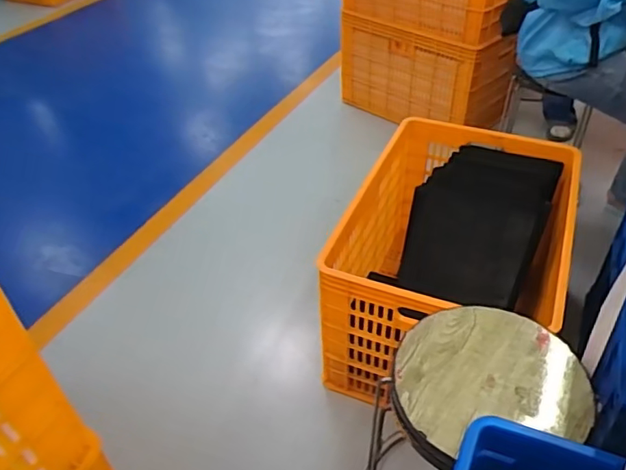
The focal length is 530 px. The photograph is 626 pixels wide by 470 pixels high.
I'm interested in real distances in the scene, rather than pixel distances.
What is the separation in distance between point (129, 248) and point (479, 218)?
42.80 inches

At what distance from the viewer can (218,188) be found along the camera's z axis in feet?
6.43

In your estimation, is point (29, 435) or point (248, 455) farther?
point (248, 455)

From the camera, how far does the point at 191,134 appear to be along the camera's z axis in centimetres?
211.8

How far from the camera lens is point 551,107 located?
1.98 m

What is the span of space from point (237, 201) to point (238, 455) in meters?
0.92

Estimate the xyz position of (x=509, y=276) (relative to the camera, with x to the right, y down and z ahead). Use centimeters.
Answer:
(41.9, 8.9, 113.1)

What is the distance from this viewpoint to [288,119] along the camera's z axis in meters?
2.13

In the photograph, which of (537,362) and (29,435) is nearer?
(29,435)

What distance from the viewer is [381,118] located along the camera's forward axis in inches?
88.05

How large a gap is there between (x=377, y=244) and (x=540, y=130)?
1.03m

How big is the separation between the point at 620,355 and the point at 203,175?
1.53m

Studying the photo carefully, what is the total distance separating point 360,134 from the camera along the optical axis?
223.2 cm

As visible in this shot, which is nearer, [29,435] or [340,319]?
[29,435]

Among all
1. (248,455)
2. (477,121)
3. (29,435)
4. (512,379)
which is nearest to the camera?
(29,435)

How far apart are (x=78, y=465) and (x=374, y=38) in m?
1.72

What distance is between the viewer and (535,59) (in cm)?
139.0

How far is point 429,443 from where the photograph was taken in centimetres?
70.4

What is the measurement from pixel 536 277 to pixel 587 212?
1.641 ft

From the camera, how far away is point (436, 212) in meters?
1.21

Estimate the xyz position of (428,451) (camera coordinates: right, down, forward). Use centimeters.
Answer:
(15.8, 29.6, 72.3)

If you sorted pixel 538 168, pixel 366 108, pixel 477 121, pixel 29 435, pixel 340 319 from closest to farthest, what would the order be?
pixel 29 435, pixel 340 319, pixel 538 168, pixel 477 121, pixel 366 108

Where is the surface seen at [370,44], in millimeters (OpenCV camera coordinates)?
(215, -716, 2011)
